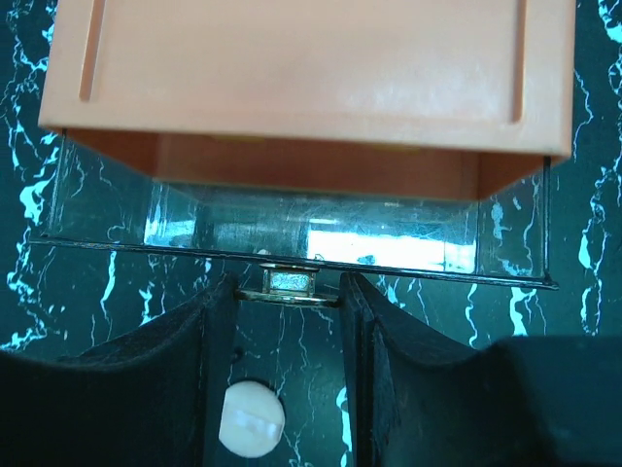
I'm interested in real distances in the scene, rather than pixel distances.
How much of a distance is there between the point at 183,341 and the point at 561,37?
0.129 m

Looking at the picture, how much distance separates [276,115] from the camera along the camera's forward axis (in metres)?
0.114

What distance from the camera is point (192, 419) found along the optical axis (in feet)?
0.273

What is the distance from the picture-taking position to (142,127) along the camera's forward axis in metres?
0.118

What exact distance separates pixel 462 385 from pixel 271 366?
297 mm

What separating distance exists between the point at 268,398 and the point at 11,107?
375mm

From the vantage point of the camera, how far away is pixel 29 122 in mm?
371

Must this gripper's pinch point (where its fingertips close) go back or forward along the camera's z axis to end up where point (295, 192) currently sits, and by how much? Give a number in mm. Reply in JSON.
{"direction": "forward", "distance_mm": 45}

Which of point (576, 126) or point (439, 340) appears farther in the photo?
point (576, 126)

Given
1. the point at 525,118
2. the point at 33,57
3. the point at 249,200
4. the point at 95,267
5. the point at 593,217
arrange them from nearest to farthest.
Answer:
the point at 525,118 → the point at 249,200 → the point at 593,217 → the point at 95,267 → the point at 33,57

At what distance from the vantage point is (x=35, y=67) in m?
0.377

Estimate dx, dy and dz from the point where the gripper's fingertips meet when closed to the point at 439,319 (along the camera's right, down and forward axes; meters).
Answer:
(0.113, 0.051, 0.165)

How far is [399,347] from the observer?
0.240 feet

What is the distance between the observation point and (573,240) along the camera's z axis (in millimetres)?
309

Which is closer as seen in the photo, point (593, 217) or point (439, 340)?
point (439, 340)

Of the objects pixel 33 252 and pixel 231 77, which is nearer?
pixel 231 77

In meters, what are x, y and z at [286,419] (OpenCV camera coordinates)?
(-0.021, 0.153, 0.318)

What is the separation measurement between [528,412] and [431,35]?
0.367ft

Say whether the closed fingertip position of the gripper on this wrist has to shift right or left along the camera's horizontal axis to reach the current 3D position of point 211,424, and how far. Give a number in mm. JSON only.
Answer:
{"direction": "left", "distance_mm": 18}

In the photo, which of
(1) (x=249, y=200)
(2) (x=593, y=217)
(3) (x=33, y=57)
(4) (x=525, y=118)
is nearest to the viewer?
(4) (x=525, y=118)

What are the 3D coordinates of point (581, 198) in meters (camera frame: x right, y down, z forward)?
(0.223, -0.031, 0.312)

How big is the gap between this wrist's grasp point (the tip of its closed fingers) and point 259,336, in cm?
19.5

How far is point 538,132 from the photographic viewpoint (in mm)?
106

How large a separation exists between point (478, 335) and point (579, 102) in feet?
0.702

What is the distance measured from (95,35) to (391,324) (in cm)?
12.9

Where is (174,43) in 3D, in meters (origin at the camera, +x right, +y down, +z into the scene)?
(-0.044, -0.062, 0.122)

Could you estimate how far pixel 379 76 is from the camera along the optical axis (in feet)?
0.376
